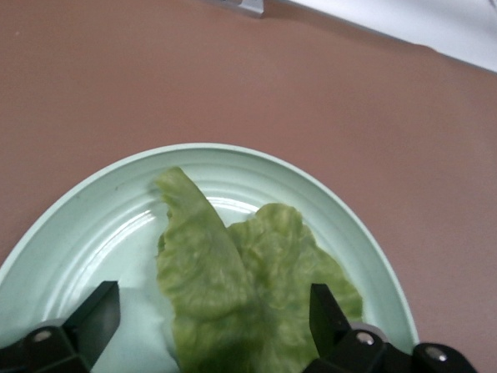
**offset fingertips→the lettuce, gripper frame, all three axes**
0.4 inches right, 0.4 inches up, 0.2 inches back.

